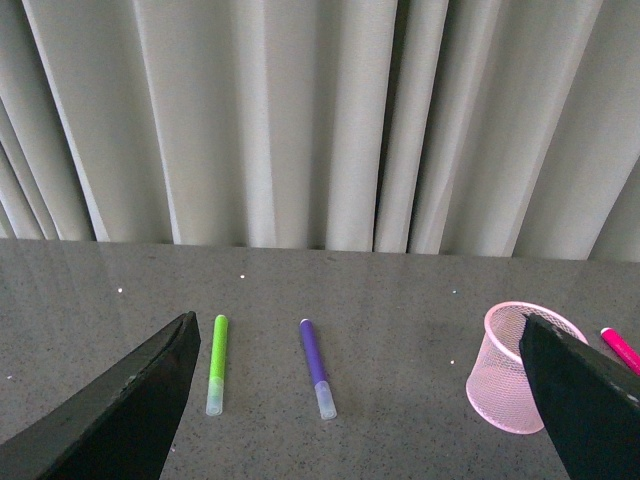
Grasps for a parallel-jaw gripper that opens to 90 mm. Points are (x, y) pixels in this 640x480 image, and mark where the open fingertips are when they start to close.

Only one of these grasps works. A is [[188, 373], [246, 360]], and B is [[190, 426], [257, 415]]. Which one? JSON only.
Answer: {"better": "A", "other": "misses"}

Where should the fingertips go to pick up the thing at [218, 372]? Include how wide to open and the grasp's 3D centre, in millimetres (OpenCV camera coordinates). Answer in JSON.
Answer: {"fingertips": [[202, 362], [235, 360]], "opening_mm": 36, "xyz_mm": [-113, 130, 447]}

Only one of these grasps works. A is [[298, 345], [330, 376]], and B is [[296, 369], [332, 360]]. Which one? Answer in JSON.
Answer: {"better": "B", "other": "slips"}

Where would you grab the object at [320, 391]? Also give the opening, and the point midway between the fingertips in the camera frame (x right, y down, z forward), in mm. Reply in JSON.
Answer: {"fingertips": [[299, 368], [333, 364]], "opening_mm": 39, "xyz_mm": [-4, 136, 448]}

